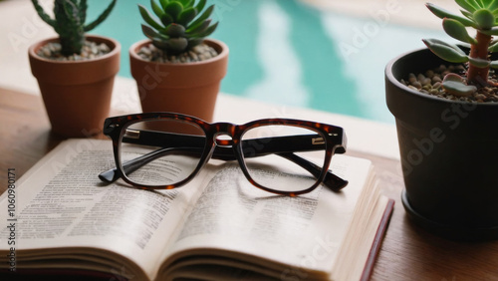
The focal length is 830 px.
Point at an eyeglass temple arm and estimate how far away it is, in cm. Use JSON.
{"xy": [317, 170], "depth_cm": 50.8}
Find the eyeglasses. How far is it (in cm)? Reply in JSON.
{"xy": [204, 140], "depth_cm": 53.2}
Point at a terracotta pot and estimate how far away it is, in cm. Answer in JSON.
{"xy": [77, 89], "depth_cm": 59.7}
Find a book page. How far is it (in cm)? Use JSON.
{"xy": [274, 219], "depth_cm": 45.9}
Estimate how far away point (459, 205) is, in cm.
48.0
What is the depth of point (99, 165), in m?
0.528
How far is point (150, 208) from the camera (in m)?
0.478
